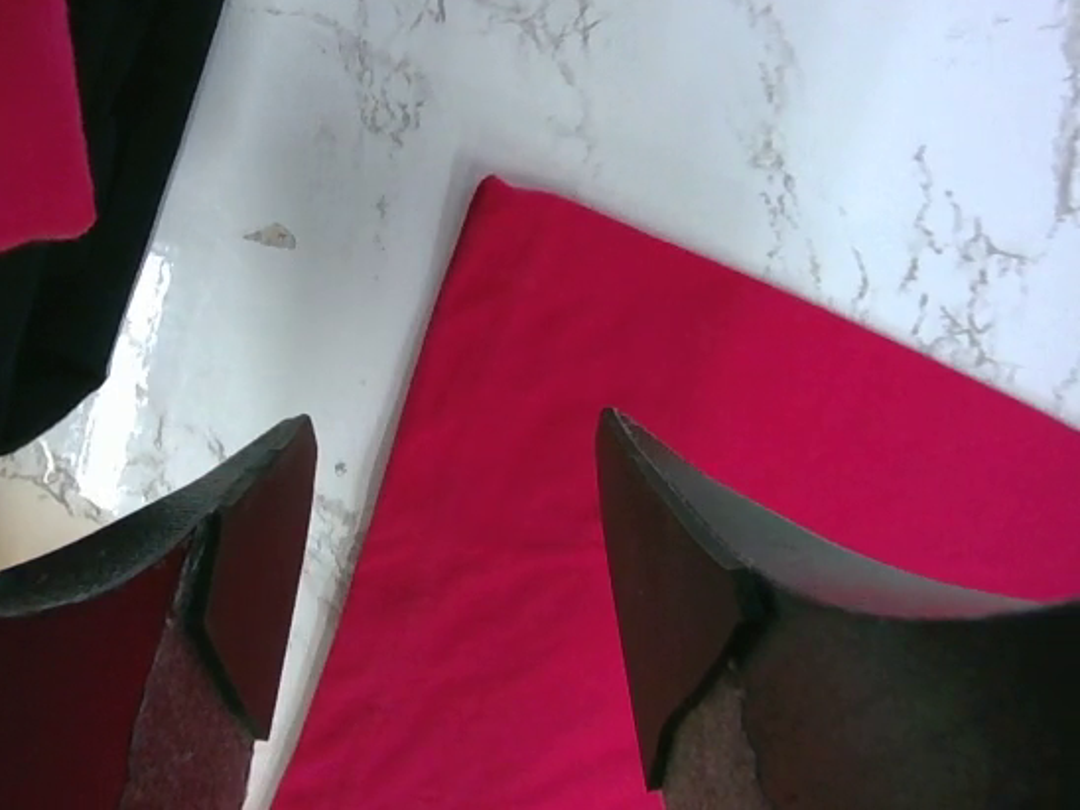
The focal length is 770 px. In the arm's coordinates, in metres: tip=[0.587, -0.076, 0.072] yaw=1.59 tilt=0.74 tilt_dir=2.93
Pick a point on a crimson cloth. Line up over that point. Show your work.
Crimson cloth: at (473, 690)
Where the gripper would land: (412, 379)
Gap right in the image ~ 0.017 m
Gap up in the image ~ -0.093 m
Image right, in the arm's axes = (cos(yaw), sin(yaw)) = (cos(1.59), sin(1.59)) = (-0.019, 1.000)
Image up, in the arm's axes = (-sin(yaw), cos(yaw)) = (-1.000, -0.019)
Move = gap right * image right + gap up * image up = 0.017 * (-0.019, 1.000) + (-0.093) * (-1.000, -0.019) = (0.093, 0.019) m
New position = tip + move = (0.587, -0.076) + (0.093, 0.019) = (0.680, -0.057) m
Distance to move = sqrt(0.093**2 + 0.019**2) = 0.095 m
Lined up before the move (within 0.02 m)? 0.095 >= 0.02, so no
